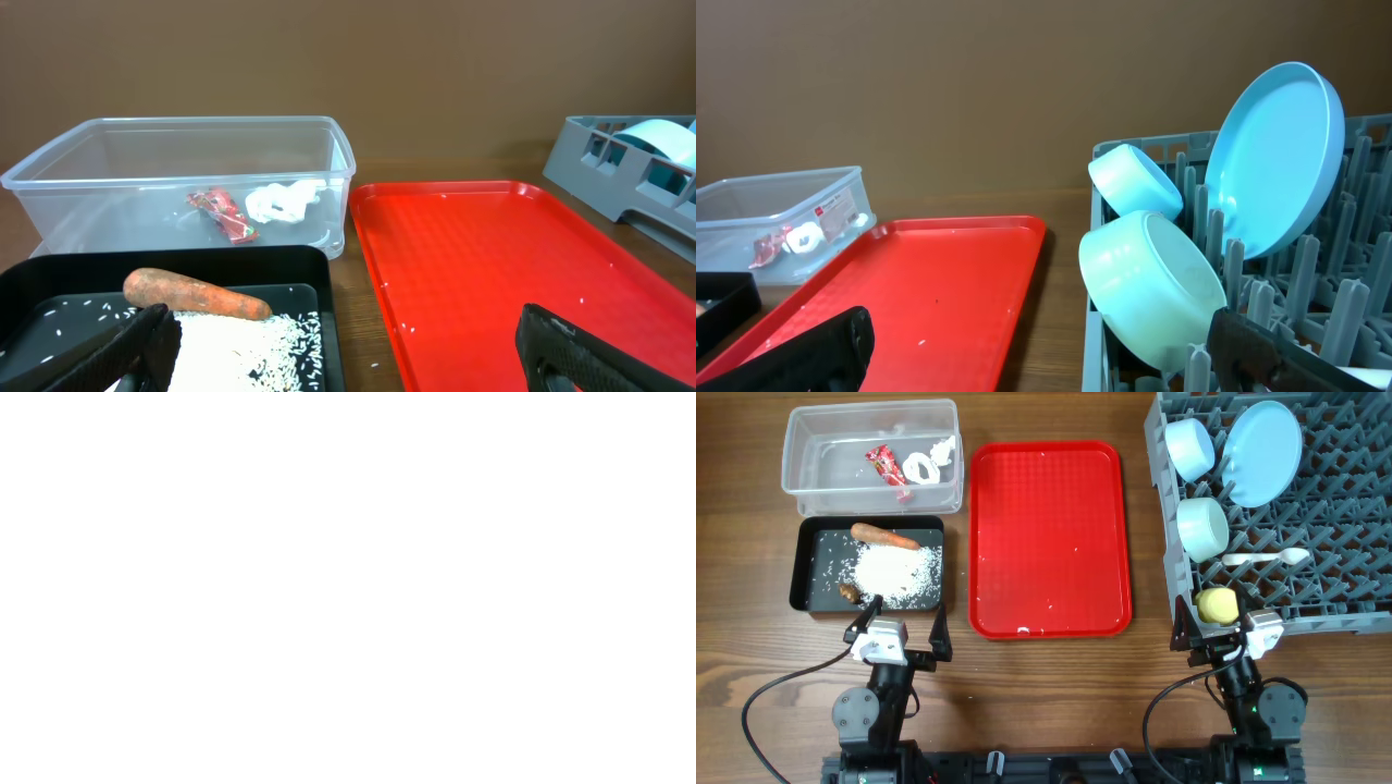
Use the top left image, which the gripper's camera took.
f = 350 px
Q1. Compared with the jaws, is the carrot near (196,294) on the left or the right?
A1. left

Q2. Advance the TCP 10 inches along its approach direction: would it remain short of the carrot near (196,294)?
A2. no

